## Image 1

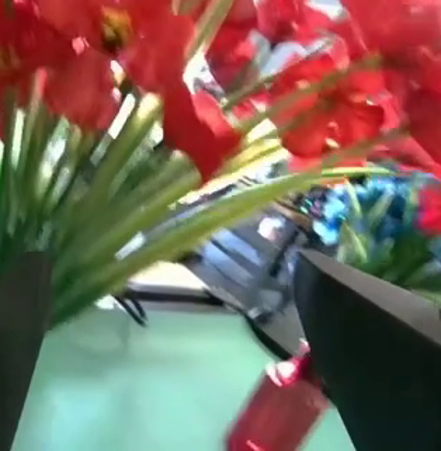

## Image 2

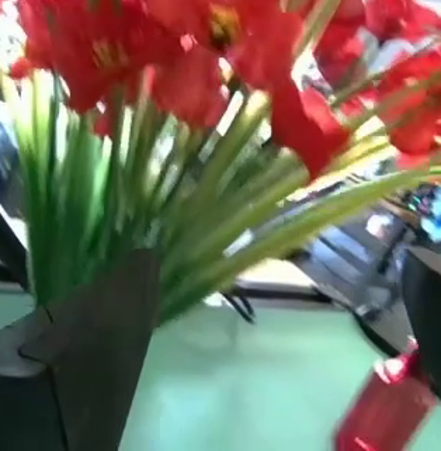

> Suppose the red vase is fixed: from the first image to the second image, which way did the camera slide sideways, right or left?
Left.
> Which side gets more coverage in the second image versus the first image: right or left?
Left.
